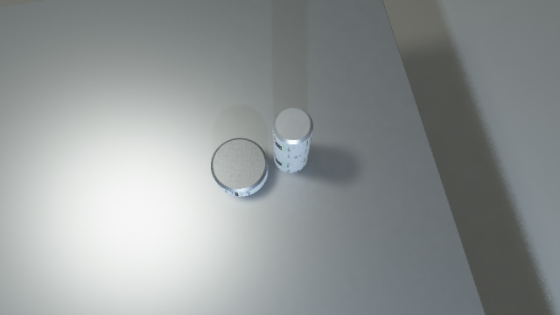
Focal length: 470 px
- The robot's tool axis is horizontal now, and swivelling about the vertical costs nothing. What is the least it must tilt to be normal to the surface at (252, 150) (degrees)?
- around 90 deg
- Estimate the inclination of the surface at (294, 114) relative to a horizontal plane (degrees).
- around 0 deg
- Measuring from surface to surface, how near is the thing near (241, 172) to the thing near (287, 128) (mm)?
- around 11 mm
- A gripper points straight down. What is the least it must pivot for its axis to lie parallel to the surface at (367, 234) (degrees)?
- around 90 deg
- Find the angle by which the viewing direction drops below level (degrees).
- around 71 deg
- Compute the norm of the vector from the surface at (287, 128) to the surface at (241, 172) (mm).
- around 122 mm
